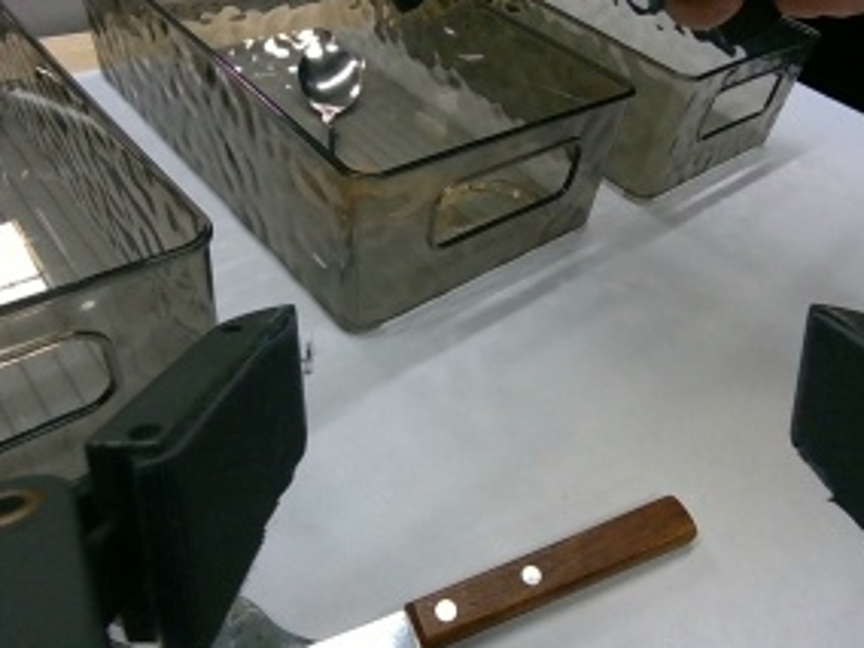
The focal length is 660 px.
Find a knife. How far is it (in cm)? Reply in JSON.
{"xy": [515, 588], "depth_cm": 19.0}
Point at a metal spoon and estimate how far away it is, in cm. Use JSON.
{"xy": [330, 68], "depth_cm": 37.5}
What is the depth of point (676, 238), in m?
0.352
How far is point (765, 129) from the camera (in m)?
0.438
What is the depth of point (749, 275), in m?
0.340
